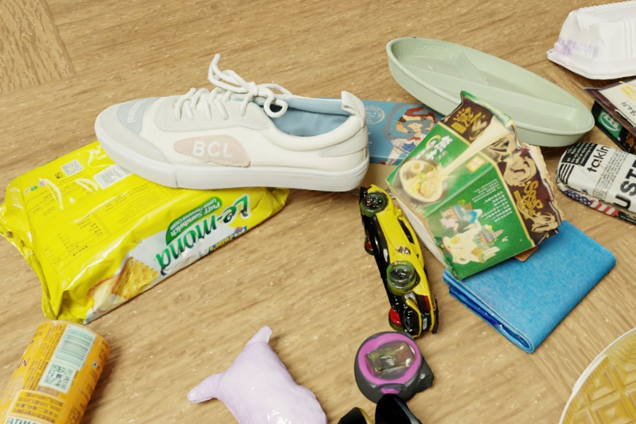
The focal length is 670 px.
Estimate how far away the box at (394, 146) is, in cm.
67.9
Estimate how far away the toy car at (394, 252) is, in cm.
58.6
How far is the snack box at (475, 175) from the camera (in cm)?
57.0
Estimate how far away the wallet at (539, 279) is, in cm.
60.3
